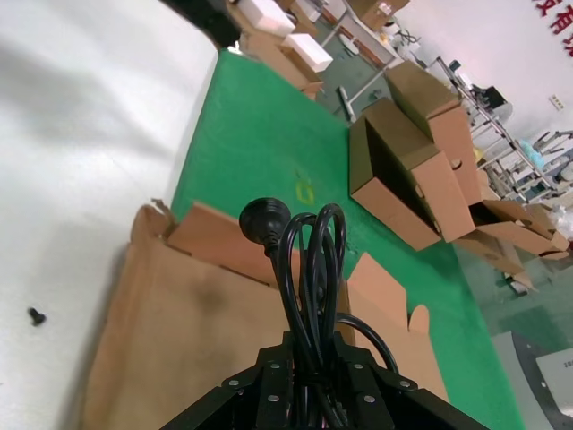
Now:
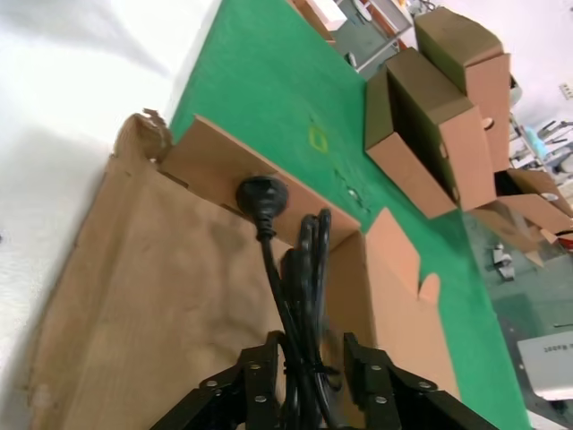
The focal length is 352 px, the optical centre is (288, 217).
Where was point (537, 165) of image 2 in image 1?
[536, 176]
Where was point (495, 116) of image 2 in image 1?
[462, 157]
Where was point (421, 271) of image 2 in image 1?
[408, 305]
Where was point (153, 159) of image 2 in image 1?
[160, 235]
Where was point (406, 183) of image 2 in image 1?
[392, 220]
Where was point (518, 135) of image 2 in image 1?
[514, 149]
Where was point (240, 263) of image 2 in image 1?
[238, 316]
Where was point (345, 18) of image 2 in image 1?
[330, 59]
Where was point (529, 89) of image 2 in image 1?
[519, 103]
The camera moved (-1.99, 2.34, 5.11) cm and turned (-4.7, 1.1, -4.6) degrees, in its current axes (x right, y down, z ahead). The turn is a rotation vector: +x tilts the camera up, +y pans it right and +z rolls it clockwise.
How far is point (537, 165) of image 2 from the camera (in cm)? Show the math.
Match in image 1: (536, 176)
Lens distortion: small
Without the rotation = (536, 176) rotated by (4.7, -1.1, 4.6) degrees = (532, 167)
Parallax in x = 532 − 537 = -5 px, too small to triangulate
Estimated depth ≈ 498.6 cm
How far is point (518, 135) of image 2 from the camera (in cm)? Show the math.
Match in image 1: (514, 149)
Lens distortion: small
Without the rotation = (514, 149) rotated by (4.7, -1.1, 4.6) degrees = (514, 138)
Parallax in x = 514 − 518 = -4 px, too small to triangulate
Estimated depth ≈ 440.0 cm
